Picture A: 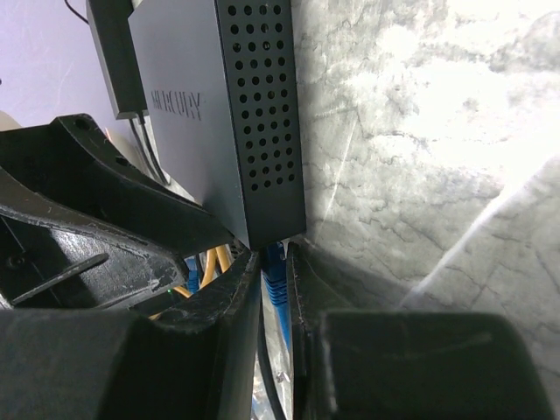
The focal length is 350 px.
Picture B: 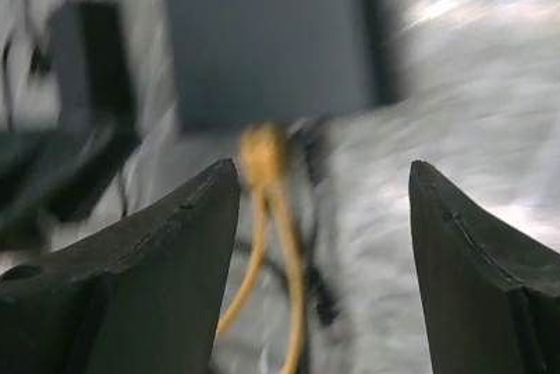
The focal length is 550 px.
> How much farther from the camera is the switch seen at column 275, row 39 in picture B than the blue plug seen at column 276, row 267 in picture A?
15.2cm.
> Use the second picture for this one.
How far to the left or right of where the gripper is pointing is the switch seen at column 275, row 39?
3.2cm to the left.
